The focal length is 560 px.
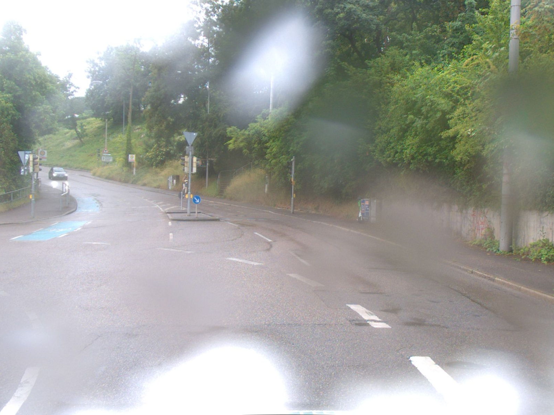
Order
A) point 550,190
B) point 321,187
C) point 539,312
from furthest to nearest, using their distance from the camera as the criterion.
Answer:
point 321,187
point 550,190
point 539,312

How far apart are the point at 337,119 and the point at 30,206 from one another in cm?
2067

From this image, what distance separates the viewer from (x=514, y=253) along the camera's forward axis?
14.7m

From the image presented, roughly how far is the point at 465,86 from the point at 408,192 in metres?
6.97

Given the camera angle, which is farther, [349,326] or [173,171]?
[173,171]

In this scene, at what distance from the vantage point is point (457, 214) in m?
19.3

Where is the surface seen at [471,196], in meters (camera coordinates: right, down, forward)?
(6.32, -0.35, 18.06)

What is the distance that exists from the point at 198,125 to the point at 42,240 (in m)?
33.9

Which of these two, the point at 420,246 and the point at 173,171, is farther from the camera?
the point at 173,171

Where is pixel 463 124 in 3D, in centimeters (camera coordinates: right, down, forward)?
(551, -234, 1643)

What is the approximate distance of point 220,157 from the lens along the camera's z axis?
54.6 meters

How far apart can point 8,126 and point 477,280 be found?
30.2 metres

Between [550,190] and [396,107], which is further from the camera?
[396,107]

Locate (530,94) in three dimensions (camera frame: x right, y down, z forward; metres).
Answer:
(5.57, -2.38, 12.20)

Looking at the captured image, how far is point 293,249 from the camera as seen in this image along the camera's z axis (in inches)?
642

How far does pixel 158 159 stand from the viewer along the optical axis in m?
67.6

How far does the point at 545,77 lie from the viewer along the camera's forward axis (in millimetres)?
12568

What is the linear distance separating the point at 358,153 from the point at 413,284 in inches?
669

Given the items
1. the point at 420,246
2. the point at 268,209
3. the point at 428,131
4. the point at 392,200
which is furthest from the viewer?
the point at 268,209

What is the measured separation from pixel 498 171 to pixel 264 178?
1053 inches

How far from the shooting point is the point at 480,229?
17.5 metres

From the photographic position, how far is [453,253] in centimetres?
1474

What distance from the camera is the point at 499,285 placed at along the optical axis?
10.5 m
